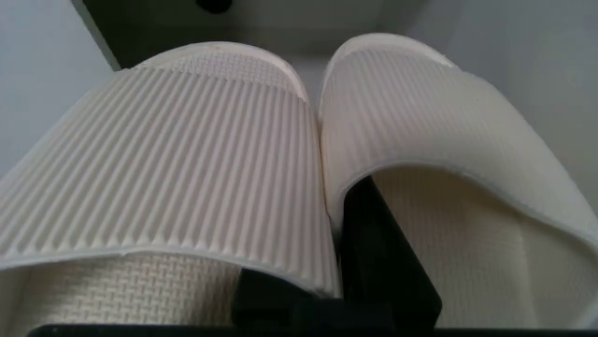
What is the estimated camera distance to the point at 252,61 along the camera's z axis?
0.145 m

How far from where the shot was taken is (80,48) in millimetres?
216

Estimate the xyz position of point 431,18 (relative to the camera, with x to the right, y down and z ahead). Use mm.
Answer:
(137, -152, 308)

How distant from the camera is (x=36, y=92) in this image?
25.8cm

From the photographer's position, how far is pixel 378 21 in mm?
444

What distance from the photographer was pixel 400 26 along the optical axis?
41.3 centimetres

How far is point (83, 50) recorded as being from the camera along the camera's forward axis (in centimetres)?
21.8

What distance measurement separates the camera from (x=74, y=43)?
21.4cm

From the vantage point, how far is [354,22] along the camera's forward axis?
17.66 inches

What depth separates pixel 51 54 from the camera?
0.223 meters
